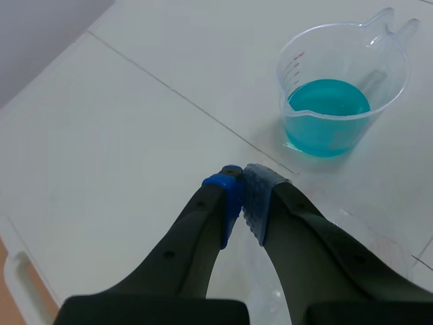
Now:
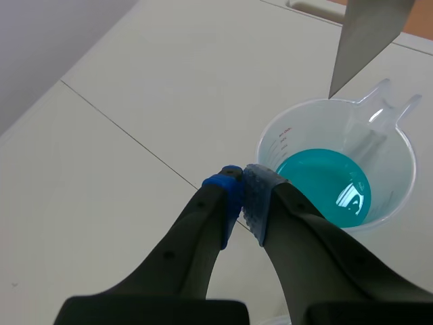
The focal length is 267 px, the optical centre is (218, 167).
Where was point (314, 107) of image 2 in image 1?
[325, 32]
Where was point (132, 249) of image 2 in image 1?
[156, 171]
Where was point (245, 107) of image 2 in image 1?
[259, 51]
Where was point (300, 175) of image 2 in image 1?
[310, 102]
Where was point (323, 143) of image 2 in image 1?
[331, 72]
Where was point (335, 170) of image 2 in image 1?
[341, 96]
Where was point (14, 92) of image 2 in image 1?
[37, 46]
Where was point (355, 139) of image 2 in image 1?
[360, 64]
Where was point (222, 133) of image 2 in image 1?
[238, 74]
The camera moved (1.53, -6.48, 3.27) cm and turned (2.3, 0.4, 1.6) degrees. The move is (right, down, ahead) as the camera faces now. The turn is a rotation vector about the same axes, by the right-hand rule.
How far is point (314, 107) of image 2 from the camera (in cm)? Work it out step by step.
Match in image 1: (325, 32)
Lens distortion: small
With the camera's turn undone = (325, 32) rotated by (-2.3, -0.4, -1.6) degrees = (317, 43)
Shift in y = 43 - 107 = -64 px
Pixels from centre = 43 - 167 = -124 px
Depth = (focal length * move down - pixels from centre * move ahead) / shift = (267 * (-6.48) - (-124) * 3.27) / (-64) = (-1730.16 - (-405.48)) / (-64) = -1324.68 / (-64) = 20.7 cm
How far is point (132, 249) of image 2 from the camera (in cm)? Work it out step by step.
Match in image 1: (156, 171)
Lens distortion: small
With the camera's turn undone = (156, 171) rotated by (-2.3, -0.4, -1.6) degrees = (154, 184)
Shift in y = 184 - 249 = -65 px
Pixels from centre = 184 - 167 = 17 px
Depth = (focal length * move down - pixels from centre * move ahead) / shift = (267 * (-6.48) - 17 * 3.27) / (-65) = (-1730.16 - 55.59) / (-65) = -1785.75 / (-65) = 27.5 cm
